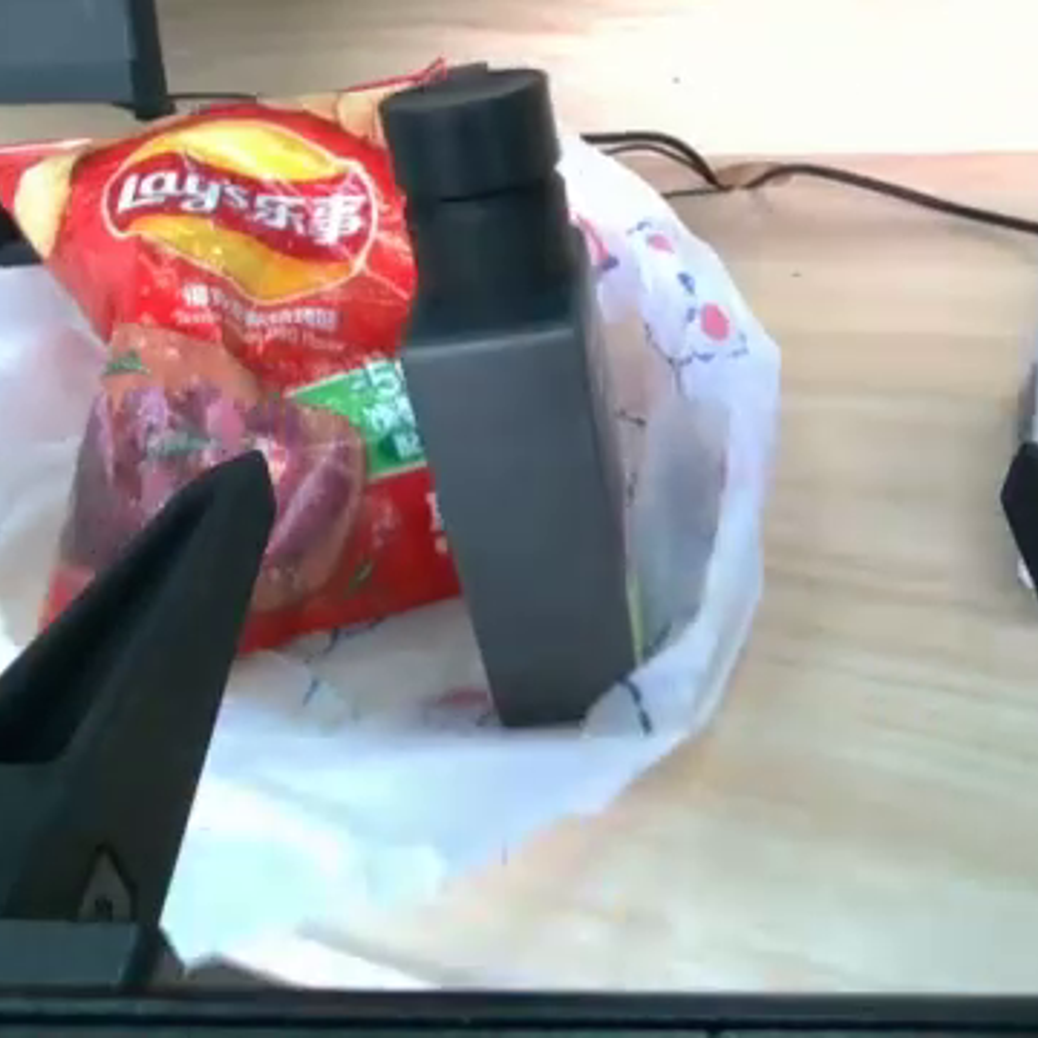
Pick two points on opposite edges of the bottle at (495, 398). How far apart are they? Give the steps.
True size ≈ 3.8 cm
Edges: (415, 411), (605, 381)
Apparent size = √((605 − 415)² + (411 − 381)²) = 192 px
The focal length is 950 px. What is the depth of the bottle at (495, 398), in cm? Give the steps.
Depth = focal length × true size / apparent size = 950 × 3.8 / 192 = 18.8 cm
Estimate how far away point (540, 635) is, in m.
0.216
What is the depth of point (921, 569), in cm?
26.9
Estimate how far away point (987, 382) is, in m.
0.333
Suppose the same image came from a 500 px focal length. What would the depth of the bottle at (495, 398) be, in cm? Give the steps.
Depth = focal length × true size / apparent size = 500 × 3.8 / 192 = 9.9 cm
